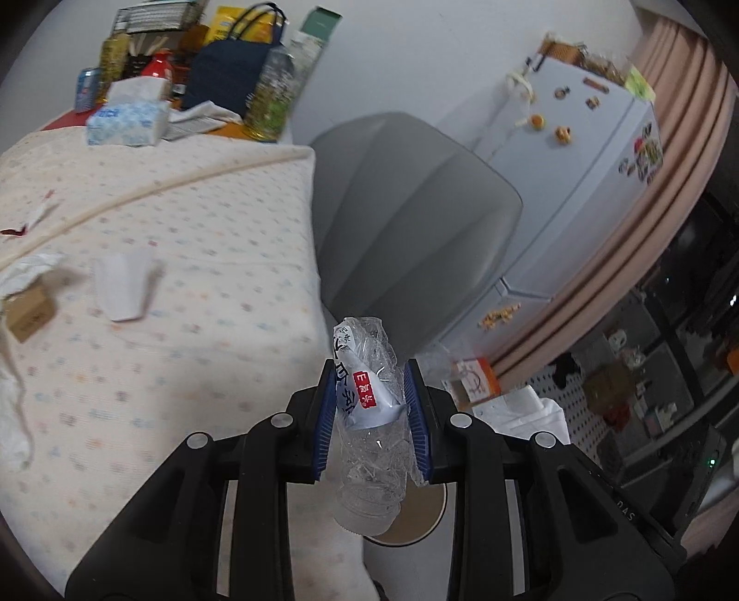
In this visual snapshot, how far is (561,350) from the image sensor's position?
107.5cm

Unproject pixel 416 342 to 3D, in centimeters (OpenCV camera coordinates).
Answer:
(7.6, 7.5, 45.6)

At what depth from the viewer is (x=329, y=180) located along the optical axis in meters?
0.570

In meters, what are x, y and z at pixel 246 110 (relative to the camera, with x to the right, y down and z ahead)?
(-0.260, -0.392, 0.466)

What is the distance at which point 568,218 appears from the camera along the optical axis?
0.686 meters

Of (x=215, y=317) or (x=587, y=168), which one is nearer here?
(x=215, y=317)

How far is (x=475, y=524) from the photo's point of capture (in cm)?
4.1

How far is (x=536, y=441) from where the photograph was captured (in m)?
0.065

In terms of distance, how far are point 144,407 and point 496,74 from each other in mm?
1295

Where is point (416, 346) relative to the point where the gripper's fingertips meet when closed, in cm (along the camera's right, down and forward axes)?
(7.8, 4.8, 33.0)

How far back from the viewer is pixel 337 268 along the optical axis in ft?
2.092

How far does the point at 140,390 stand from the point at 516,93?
1264mm

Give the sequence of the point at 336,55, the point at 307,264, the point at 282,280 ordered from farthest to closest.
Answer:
the point at 336,55 → the point at 307,264 → the point at 282,280

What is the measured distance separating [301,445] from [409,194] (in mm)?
536

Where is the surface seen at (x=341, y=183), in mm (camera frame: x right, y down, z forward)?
(-59, -240, 573)

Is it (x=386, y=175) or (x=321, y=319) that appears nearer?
(x=321, y=319)

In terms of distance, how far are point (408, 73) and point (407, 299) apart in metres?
0.814

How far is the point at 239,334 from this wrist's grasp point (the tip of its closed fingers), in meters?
0.119

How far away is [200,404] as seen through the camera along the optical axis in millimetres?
149

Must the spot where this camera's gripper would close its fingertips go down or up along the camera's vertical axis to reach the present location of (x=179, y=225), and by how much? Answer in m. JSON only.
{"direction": "up", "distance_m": 0.107}

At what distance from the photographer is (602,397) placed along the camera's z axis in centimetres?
165.9

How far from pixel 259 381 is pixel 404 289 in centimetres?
36.7

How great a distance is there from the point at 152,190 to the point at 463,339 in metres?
1.072

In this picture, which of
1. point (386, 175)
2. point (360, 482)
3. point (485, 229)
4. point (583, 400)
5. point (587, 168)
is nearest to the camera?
point (360, 482)

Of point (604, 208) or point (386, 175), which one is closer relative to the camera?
point (386, 175)

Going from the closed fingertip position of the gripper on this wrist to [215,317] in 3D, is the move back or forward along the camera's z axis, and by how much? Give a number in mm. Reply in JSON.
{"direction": "forward", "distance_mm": 66}

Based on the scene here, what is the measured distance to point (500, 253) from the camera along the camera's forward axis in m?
0.408
